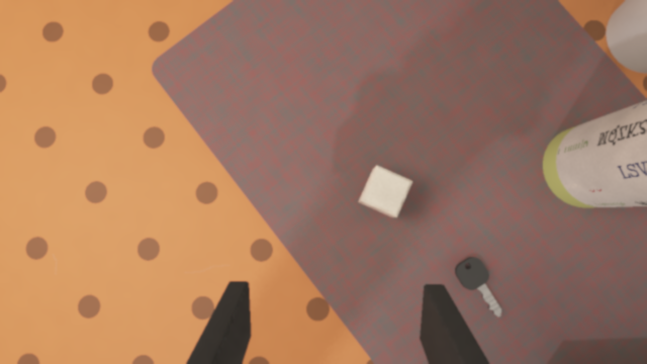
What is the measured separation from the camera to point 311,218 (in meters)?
0.249

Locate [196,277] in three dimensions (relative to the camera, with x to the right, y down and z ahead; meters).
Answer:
(-0.083, 0.063, 0.248)

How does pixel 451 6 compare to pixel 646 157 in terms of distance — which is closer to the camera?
pixel 646 157

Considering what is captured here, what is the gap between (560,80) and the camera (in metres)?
0.254

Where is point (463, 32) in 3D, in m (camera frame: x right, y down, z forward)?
(0.096, -0.102, 0.258)

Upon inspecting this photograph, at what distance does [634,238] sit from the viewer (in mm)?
244

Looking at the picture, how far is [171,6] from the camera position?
265 mm

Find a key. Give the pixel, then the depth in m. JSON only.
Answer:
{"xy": [477, 280], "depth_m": 0.240}

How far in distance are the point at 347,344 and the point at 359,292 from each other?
1.32 inches

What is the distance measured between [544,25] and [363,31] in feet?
0.405

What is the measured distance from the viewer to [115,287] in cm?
24.8

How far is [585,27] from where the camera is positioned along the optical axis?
0.258 meters

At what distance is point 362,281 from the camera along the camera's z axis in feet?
0.802

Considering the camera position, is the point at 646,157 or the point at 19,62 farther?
the point at 19,62

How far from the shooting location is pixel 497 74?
0.837ft

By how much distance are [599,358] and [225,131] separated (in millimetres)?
281

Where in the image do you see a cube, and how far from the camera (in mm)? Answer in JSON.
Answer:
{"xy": [385, 191], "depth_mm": 226}

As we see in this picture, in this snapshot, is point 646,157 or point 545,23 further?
point 545,23

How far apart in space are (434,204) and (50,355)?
269 millimetres
